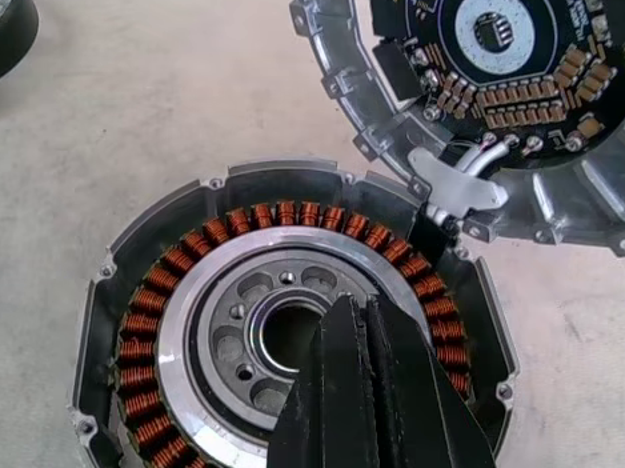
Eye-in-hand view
How far from the camera would you say point (500, 371) is in meters?

0.110 m

distance camera point (401, 288)
Report lengths in meters.

0.120 m

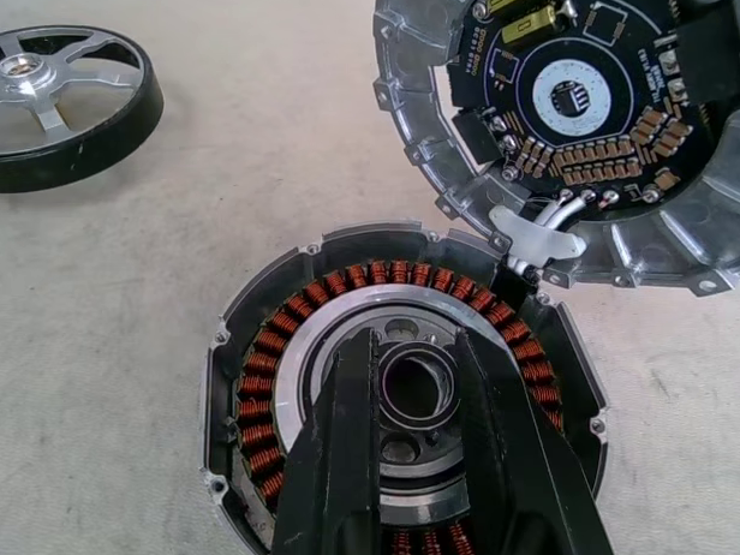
How far from the camera would you say point (487, 458) is in meters?

0.069 m

distance camera point (73, 90)
Report lengths in meters.

0.214 m

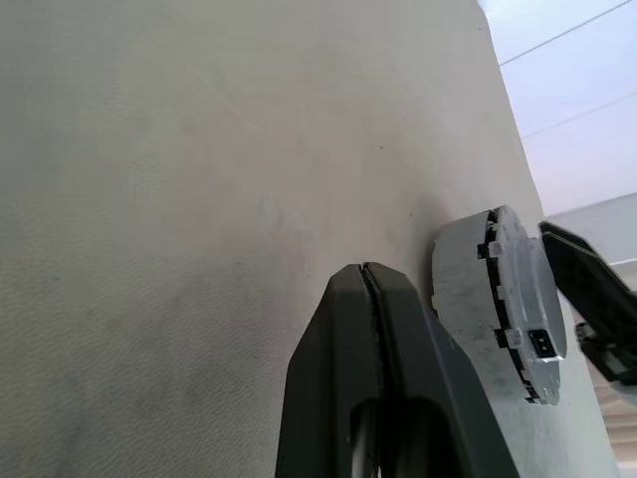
How far from the camera would you say point (518, 232) is in meters?

0.198 m

distance camera point (201, 44)
Report lengths in meters.

0.112 m

